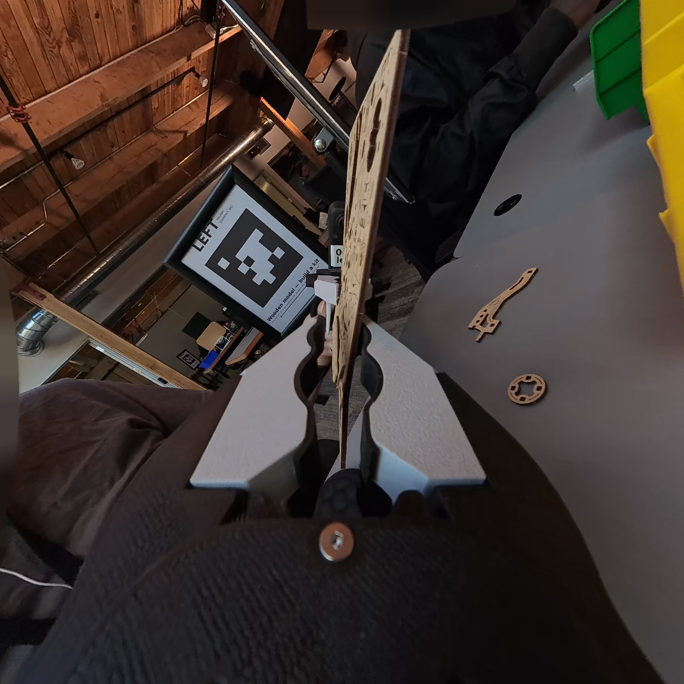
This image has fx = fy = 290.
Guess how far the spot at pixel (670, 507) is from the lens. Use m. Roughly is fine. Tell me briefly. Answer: Roughly 0.1 m from the viewpoint.
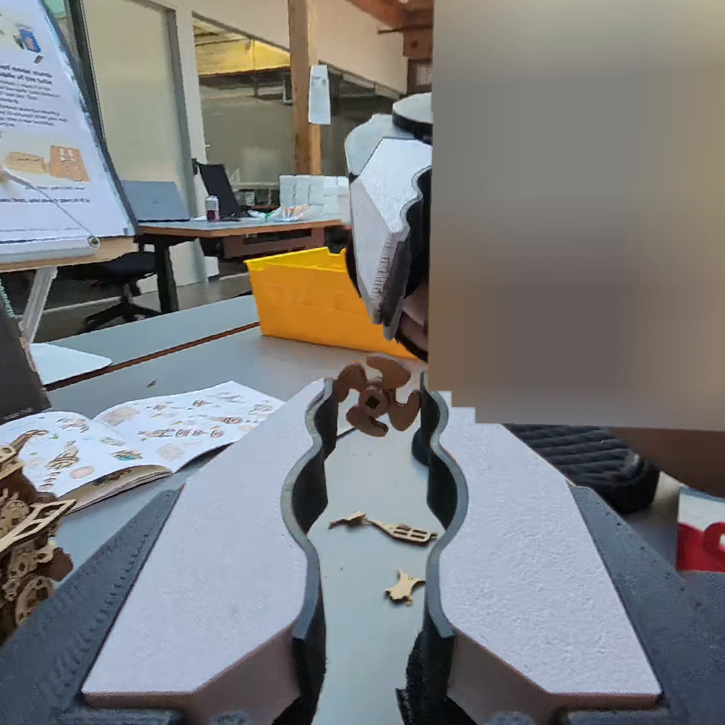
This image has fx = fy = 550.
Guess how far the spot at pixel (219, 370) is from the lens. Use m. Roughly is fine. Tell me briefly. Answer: Roughly 0.6 m from the viewpoint.
